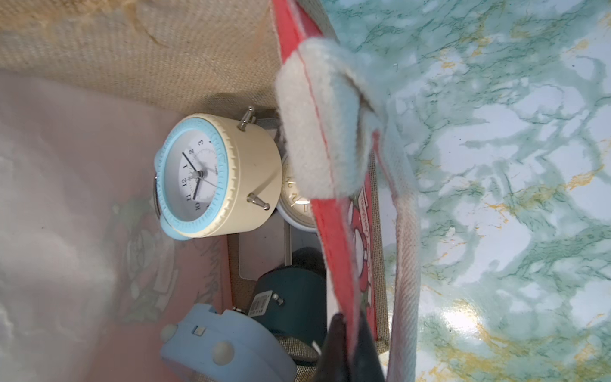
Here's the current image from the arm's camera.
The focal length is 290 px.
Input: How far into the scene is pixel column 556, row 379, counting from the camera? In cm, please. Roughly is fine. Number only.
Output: 27
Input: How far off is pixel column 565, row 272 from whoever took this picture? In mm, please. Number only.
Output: 257
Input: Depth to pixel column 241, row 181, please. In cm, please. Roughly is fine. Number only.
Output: 19
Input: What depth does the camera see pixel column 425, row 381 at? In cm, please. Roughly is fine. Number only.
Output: 30
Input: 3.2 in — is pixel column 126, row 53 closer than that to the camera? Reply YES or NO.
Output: NO
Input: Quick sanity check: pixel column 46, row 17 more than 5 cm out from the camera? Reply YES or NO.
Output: YES
